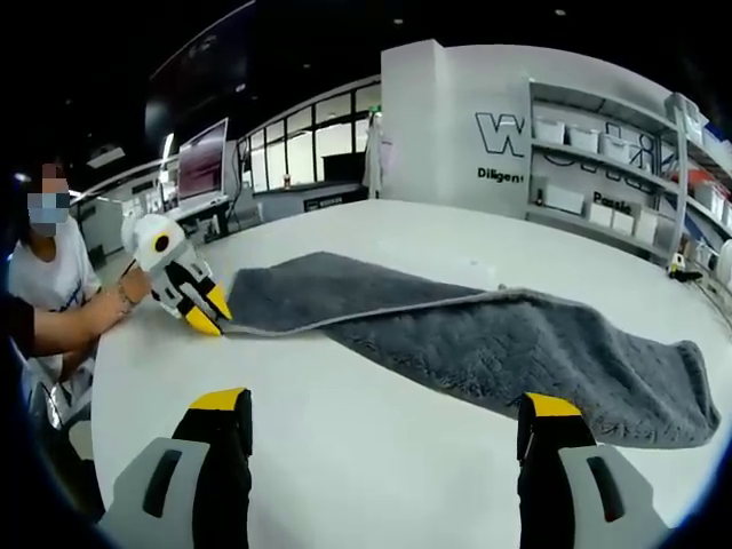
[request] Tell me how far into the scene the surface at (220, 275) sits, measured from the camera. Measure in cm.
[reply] 39.4 cm
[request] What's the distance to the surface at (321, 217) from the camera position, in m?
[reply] 0.802 m
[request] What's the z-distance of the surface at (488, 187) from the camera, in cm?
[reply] 222.0 cm
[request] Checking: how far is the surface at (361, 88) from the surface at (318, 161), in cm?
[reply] 162.1 cm
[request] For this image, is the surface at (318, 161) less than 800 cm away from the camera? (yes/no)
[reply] yes
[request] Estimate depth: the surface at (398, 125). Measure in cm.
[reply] 228.6 cm
